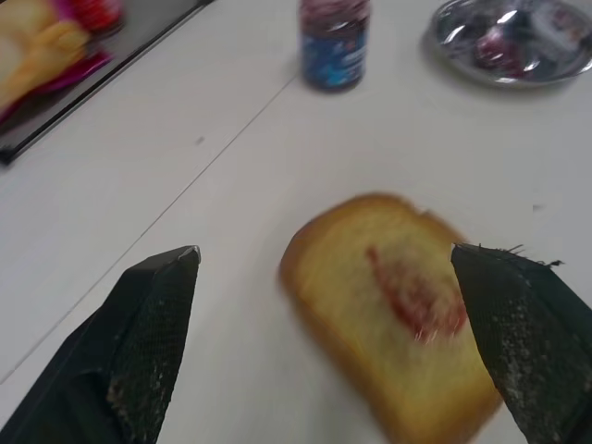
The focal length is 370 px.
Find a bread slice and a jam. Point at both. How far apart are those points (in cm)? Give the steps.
Bread slice: pixel (366, 272), depth ≈ 20.7 cm
Jam: pixel (334, 25), depth ≈ 27.4 cm
Difference in the image plane ≈ 17.9 cm
Depth difference = 27.4 − 20.7 = 6.7 cm
Straight-line distance = √(difference in the image plane² + depth difference²) = √(17.9² + 6.7²) = 19.1 cm
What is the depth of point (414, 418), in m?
0.165
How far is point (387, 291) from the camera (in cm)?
19.9
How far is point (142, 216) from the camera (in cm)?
26.7
